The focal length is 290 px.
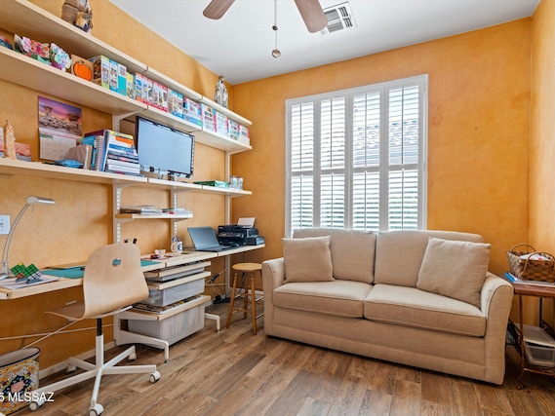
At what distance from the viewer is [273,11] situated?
2.45 meters

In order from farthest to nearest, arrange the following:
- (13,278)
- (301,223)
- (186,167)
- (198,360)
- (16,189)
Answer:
1. (301,223)
2. (186,167)
3. (198,360)
4. (16,189)
5. (13,278)

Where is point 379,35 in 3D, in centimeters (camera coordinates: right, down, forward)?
(100, -168, 280)

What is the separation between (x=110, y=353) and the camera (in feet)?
7.53

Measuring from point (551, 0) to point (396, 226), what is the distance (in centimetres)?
210

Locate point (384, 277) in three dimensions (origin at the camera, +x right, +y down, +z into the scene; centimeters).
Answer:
(98, 63, 263)

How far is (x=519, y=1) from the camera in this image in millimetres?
2322

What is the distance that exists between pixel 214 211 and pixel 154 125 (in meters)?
1.37

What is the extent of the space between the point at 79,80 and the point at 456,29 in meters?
3.19

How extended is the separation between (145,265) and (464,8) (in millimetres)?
3309

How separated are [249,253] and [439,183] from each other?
232 cm

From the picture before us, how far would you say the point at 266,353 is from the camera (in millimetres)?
2304

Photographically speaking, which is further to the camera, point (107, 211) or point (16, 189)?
point (107, 211)

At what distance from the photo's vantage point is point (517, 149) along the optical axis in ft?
8.41

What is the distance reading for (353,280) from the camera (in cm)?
274

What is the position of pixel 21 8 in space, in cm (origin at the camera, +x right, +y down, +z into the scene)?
(-140, -109, 159)

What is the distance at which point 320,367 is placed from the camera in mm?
2096

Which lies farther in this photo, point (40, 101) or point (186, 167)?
point (186, 167)

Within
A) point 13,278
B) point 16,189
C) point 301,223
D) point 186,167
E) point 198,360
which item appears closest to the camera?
point 13,278

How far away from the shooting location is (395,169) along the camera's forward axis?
2997mm

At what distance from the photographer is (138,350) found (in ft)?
7.67

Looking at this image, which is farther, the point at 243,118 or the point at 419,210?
the point at 243,118

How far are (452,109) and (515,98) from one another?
0.49 metres
